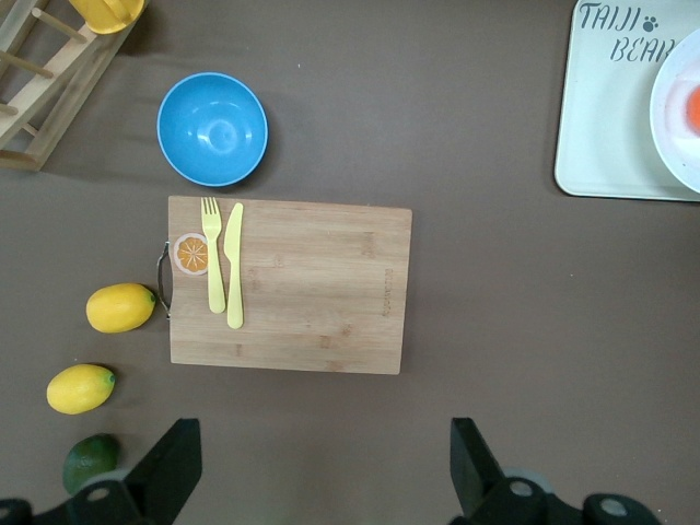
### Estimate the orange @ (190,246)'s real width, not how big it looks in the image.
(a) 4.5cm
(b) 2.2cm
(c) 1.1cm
a

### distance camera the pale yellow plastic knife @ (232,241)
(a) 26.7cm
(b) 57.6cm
b

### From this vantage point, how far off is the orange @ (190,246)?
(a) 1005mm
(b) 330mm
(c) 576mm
c

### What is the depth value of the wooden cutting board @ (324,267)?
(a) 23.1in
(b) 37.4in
a

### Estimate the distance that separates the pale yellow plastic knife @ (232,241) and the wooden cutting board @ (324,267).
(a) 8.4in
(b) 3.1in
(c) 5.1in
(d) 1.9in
c

